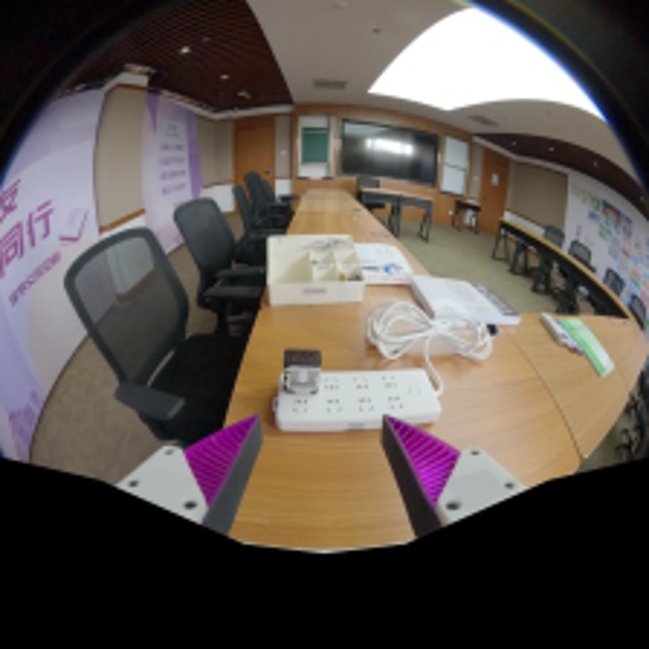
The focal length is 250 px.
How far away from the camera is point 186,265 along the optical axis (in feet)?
9.03

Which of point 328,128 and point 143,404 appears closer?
point 143,404

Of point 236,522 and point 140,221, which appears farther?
point 140,221

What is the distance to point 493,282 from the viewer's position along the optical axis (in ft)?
8.81

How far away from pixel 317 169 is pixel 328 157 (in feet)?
1.21

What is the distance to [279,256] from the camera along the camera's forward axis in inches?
23.68

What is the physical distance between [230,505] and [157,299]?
90.2cm

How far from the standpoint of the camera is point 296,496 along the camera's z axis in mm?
230

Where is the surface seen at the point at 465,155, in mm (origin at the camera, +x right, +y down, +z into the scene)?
(3407, -4100, 4373)

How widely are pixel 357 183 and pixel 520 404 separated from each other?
478.9 cm

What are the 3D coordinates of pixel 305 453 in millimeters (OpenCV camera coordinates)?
(-23, 157, 279)

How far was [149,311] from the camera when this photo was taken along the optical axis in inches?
28.25

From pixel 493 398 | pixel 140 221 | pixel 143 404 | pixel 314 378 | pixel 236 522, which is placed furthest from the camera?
pixel 140 221

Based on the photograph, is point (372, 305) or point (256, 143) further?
point (256, 143)

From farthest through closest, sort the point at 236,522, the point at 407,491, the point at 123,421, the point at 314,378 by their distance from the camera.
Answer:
the point at 123,421, the point at 314,378, the point at 236,522, the point at 407,491

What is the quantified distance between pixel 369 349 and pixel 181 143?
4.23 m

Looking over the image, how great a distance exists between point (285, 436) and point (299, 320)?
265 mm

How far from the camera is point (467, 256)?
11.368ft

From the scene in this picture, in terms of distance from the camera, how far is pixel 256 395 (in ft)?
1.15

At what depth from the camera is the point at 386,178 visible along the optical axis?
481.7 cm

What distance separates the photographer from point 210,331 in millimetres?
1696

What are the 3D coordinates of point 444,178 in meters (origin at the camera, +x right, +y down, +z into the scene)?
(2.838, -3.445, 4.776)

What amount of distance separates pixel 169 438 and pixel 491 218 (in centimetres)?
759.2
